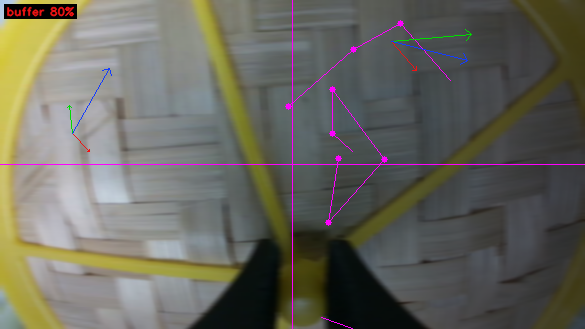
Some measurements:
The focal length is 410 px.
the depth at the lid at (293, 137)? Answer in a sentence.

It's about 0.121 m away.

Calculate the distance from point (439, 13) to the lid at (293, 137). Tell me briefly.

About 0.055 m apart.

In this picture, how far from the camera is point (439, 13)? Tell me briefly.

Roughly 0.118 m from the viewpoint.

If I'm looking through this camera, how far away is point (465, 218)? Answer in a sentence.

It's about 0.128 m away.

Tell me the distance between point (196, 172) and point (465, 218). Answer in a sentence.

I'd say 0.083 m.

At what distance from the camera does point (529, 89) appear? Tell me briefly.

Close to 0.122 m.

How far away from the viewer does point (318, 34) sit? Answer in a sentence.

It's roughly 0.115 m from the lens.

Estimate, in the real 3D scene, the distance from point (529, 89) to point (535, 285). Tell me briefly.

approx 0.064 m

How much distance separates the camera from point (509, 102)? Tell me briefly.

0.122 m from the camera.

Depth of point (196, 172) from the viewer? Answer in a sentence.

It's 0.120 m away.

